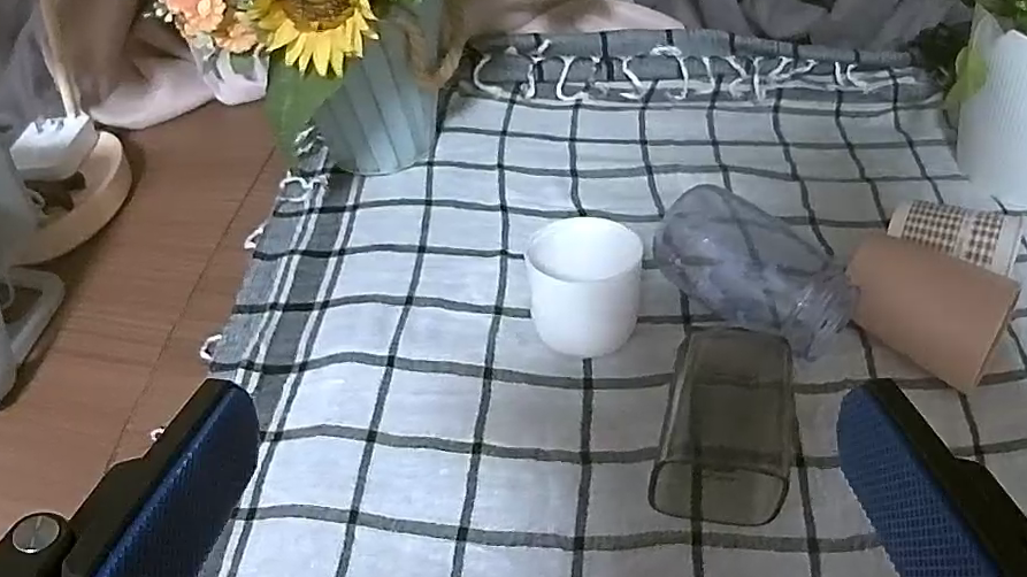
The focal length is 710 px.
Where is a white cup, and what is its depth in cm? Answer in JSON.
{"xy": [582, 284], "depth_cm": 37.8}
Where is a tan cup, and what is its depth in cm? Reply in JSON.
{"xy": [936, 307], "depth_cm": 36.4}
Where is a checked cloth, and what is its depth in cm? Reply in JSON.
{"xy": [442, 554], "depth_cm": 31.8}
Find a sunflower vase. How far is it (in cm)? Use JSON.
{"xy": [373, 94], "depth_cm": 52.4}
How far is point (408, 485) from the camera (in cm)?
35.2
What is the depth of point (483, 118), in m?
0.641
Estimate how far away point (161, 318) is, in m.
0.458
